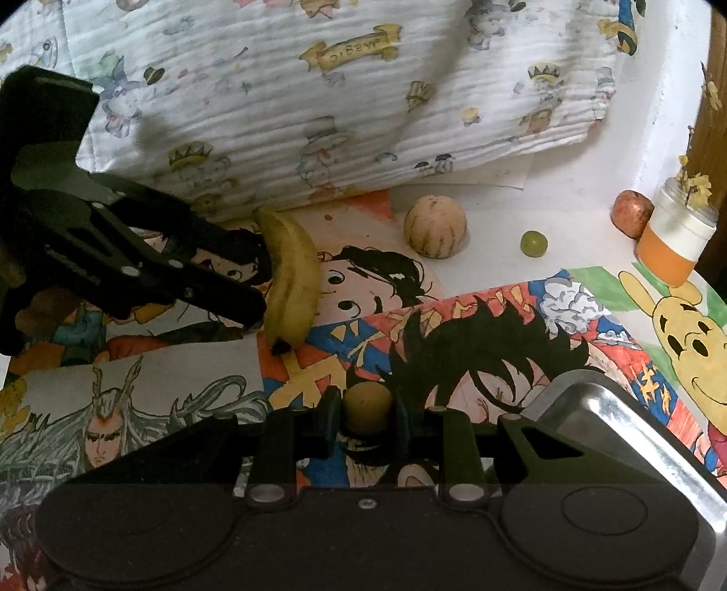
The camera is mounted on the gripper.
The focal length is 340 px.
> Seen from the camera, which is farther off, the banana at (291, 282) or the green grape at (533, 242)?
The green grape.
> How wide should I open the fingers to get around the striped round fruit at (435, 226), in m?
Approx. 0.052 m.
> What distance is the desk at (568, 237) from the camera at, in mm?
Approx. 318 mm.
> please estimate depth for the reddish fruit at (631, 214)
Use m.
Approx. 0.316 m.
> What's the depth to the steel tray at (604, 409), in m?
Approx. 0.168 m.
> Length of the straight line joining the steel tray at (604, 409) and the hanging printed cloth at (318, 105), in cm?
Approx. 28.2 cm.
